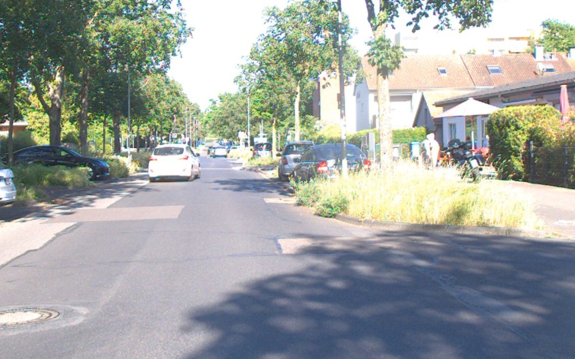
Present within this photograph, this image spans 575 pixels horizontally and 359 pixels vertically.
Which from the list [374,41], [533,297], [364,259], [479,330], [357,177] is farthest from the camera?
[357,177]

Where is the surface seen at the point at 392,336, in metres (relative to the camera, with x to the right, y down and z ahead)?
(0.80, 1.15, 6.70)

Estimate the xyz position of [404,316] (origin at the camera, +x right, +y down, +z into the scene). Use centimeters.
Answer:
(100, 111, 744)

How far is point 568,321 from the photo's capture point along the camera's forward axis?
23.4 feet

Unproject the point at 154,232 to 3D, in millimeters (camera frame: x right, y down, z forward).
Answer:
(-2276, 869, 14506)

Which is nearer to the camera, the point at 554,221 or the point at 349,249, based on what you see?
the point at 349,249

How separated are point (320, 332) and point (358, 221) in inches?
386

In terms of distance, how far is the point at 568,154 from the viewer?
23.5 metres

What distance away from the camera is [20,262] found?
10930mm

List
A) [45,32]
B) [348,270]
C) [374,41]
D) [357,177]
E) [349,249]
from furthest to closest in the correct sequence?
[45,32] > [357,177] > [374,41] > [349,249] > [348,270]

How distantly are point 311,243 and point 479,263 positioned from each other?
296 cm

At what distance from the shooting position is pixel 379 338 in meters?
6.60

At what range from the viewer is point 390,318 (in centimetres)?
733

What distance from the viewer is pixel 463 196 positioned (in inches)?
618

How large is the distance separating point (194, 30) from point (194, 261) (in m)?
38.0

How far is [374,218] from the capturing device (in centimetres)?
1607

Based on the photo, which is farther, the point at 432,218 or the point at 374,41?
the point at 374,41

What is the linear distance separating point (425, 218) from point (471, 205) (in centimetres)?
84

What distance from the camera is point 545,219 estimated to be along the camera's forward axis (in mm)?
15494

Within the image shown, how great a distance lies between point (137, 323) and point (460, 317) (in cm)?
273

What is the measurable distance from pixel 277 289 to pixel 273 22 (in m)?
33.0

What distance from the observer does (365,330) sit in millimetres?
6807

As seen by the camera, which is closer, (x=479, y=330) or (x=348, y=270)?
(x=479, y=330)
